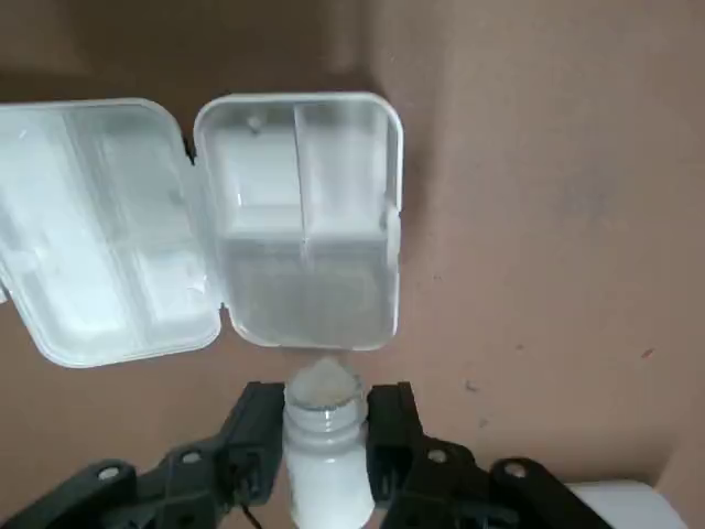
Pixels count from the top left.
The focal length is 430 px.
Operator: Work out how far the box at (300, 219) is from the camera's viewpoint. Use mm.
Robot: Approximately 168 millimetres.
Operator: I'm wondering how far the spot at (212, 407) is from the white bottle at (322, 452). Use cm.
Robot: Approximately 14.4 centimetres.
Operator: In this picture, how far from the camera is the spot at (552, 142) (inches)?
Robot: Approximately 7.0 inches.
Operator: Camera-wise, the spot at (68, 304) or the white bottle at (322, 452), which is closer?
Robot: The white bottle at (322, 452).
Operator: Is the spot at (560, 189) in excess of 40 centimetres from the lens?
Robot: No.
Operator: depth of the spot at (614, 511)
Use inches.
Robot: Approximately 11.0 inches.
